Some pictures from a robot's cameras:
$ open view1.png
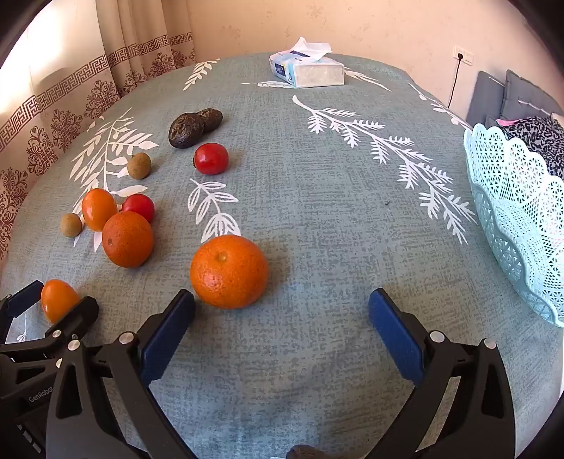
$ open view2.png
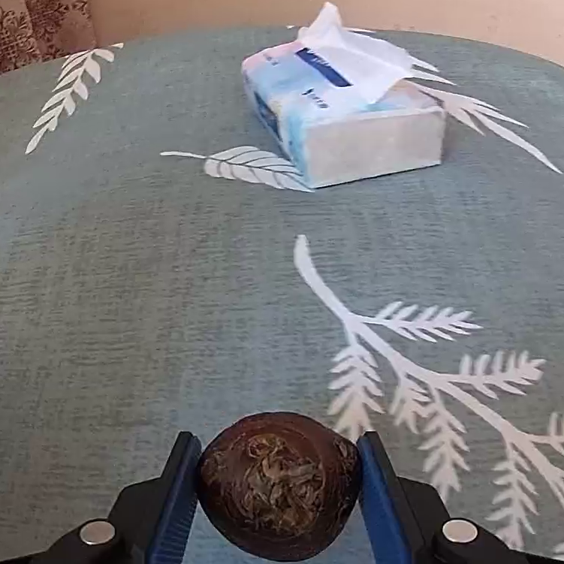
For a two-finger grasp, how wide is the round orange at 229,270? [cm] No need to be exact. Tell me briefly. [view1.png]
4 cm
